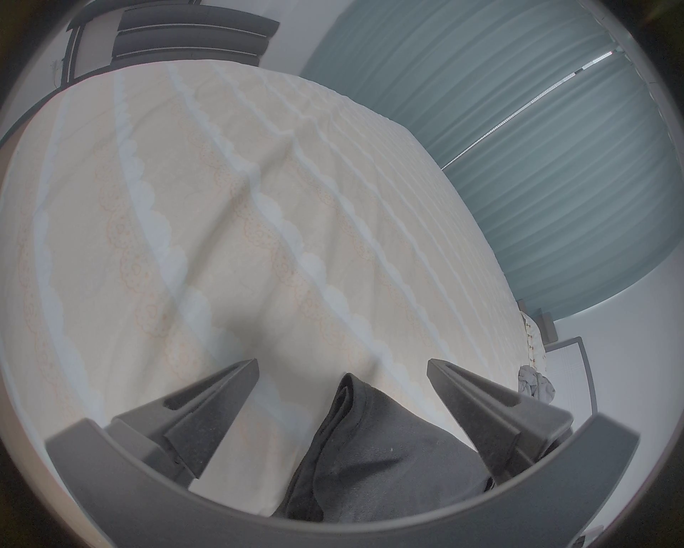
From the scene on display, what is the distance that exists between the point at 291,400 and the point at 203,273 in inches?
3.35

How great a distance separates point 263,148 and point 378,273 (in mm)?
164

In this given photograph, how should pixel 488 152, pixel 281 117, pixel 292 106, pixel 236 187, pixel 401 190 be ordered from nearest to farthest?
1. pixel 236 187
2. pixel 281 117
3. pixel 292 106
4. pixel 401 190
5. pixel 488 152

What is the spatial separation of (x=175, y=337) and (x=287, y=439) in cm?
7.9

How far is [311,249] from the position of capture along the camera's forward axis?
13.7 cm

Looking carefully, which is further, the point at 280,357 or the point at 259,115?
the point at 259,115

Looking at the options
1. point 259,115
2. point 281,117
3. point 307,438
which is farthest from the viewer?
point 281,117

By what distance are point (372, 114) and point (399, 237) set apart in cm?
60.0

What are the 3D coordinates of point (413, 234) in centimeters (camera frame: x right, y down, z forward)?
(10.5, -5.8, 25.5)

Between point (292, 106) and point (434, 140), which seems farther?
point (434, 140)

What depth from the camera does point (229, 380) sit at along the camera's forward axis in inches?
2.39

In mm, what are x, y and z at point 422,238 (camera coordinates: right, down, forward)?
(127, -56, 270)

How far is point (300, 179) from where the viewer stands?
6.27 inches

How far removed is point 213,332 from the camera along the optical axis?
0.265ft

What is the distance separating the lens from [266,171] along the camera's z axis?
137 mm

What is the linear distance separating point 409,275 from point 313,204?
0.131m

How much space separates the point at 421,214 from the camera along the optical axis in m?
0.312

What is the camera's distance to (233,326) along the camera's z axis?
0.289 ft

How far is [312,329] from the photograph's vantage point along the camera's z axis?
0.115 metres

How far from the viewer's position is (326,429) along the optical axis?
0.293 ft

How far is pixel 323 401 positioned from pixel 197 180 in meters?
0.168

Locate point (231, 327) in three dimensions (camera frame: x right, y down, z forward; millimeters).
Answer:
(-58, 28, 87)
